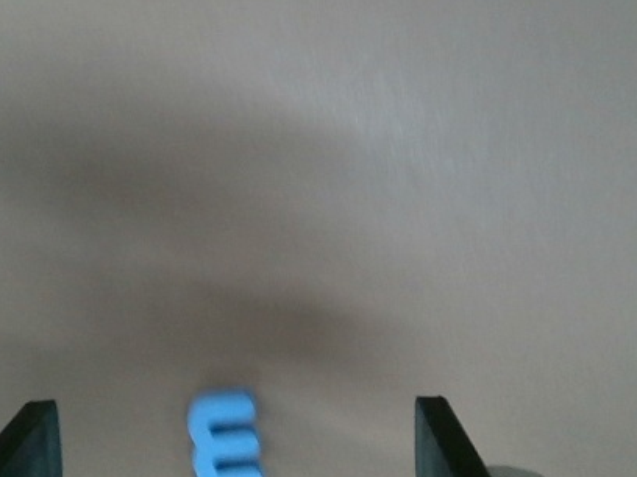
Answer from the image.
By my estimate, pixel <208, 103> is 8.0 in from the camera.
Relative to the camera, pixel <344, 145> sits at a depth of 8.2 in.
The camera's distance to pixel <36, 376> comes out to 8.5 in.
Between pixel <503, 335> and pixel <344, 145>, the distance is 3.6 in.
Pixel <272, 88> sits 8.0 in from the camera.
Seen from the camera, pixel <110, 379> lies at a depth of 8.6 in.
Pixel <469, 64> lies at roughly 8.1 in from the camera.
A string stretched from pixel <469, 64> to pixel <36, 376> would measure 7.4 in.
